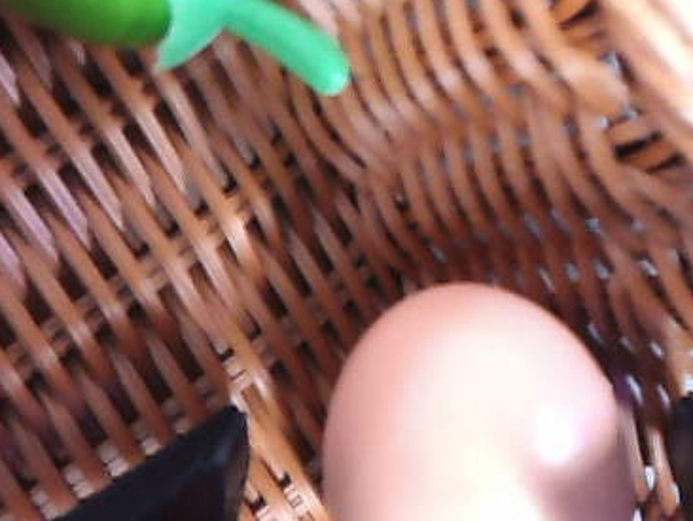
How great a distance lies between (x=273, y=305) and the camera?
144 millimetres

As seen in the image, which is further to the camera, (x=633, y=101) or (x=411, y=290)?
(x=411, y=290)

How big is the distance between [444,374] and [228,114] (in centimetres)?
5.4

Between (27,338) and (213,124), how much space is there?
0.041 m

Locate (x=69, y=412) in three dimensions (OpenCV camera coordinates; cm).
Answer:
(-4.0, 2.2, 13.5)

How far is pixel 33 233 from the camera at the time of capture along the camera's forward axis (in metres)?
0.131

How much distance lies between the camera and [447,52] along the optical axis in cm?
11.3

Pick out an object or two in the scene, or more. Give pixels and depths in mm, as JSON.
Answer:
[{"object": "small pinkish-brown egg", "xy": [478, 474], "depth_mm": 110}]

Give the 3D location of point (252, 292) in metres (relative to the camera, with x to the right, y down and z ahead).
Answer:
(-0.015, 0.005, 0.141)

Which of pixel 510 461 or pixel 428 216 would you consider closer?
pixel 510 461

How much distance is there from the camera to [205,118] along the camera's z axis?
137 millimetres

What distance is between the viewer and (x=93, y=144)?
0.434 feet

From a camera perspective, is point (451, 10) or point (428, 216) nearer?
point (451, 10)

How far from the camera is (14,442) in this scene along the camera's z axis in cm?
13.4

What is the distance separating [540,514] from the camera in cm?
11.0

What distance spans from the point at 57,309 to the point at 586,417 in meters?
0.077

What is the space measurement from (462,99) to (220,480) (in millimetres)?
59

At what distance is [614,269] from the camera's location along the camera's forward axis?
0.384 feet
